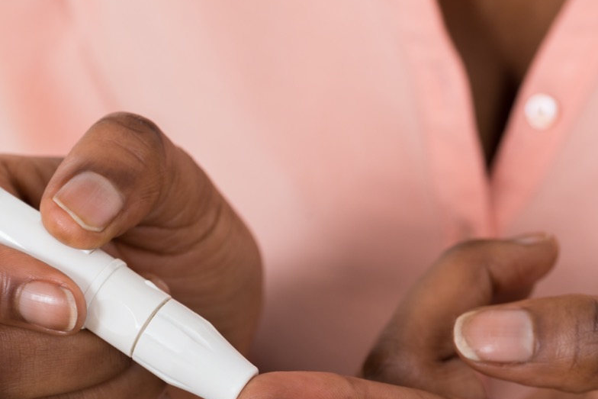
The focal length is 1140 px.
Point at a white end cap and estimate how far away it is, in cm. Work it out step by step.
Pixel: (192, 355)
Edges: (146, 324), (241, 388)
Apparent span = √((241 - 146)² + (388 - 324)²) = 115 px
Physical span ≈ 2.4 cm
Distance = focal length × physical span / apparent span = 1140 × 2.4 / 115 = 23.8 cm
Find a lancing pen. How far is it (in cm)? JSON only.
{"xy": [22, 231], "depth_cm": 24.8}
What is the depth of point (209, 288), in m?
0.32
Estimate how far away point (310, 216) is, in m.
0.36
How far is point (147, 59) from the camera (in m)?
0.36
